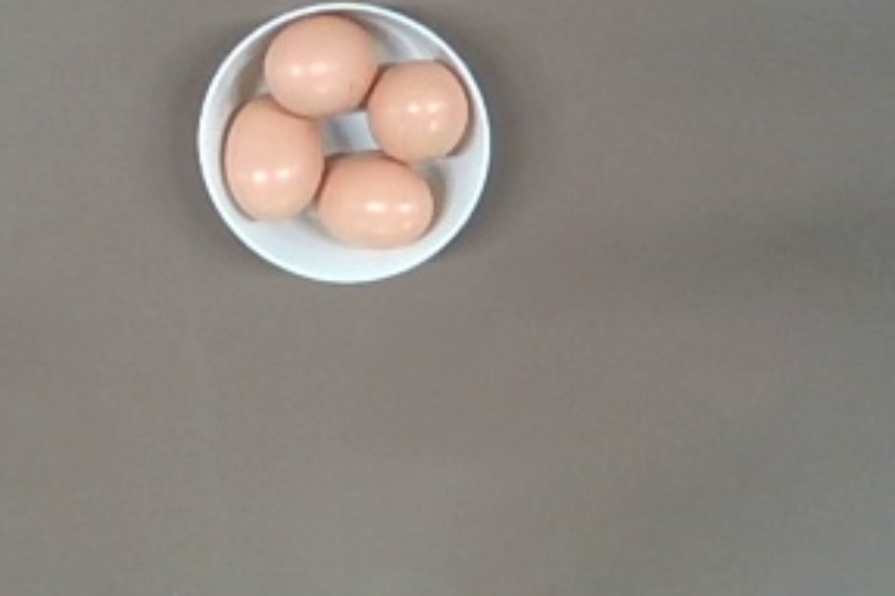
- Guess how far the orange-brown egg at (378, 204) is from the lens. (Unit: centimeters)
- 49.8 cm.
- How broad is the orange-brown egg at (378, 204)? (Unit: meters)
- 0.047 m.
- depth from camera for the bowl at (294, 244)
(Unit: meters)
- 0.516 m.
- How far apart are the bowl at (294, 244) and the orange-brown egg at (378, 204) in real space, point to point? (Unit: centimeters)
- 4.4 cm.
